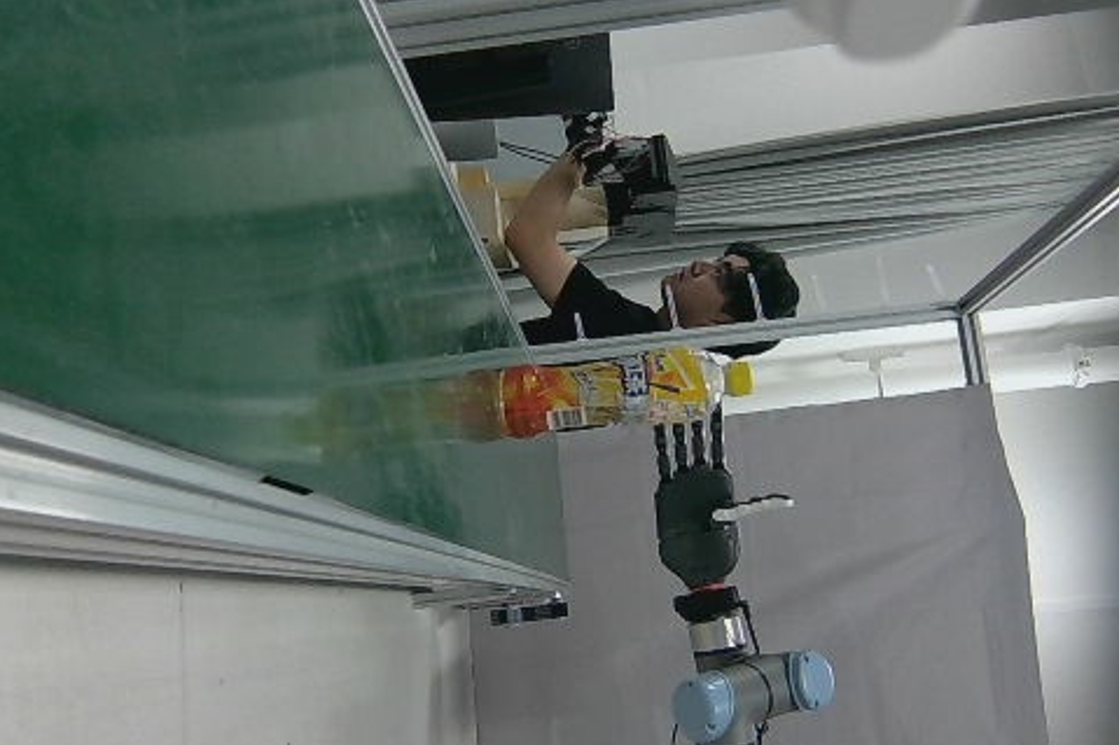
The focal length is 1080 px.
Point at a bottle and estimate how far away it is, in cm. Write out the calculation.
Position in the image: (664, 386)
Edge pixels: (622, 359), (627, 422)
Apparent size = sqrt((627 - 622)**2 + (422 - 359)**2) = 63 px
True size ~ 5.9 cm
Distance = focal length * true size / apparent size = 1080 * 5.9 / 63 = 101.1 cm
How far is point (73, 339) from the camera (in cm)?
20.7
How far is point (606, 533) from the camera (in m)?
1.836
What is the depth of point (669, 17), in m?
0.765
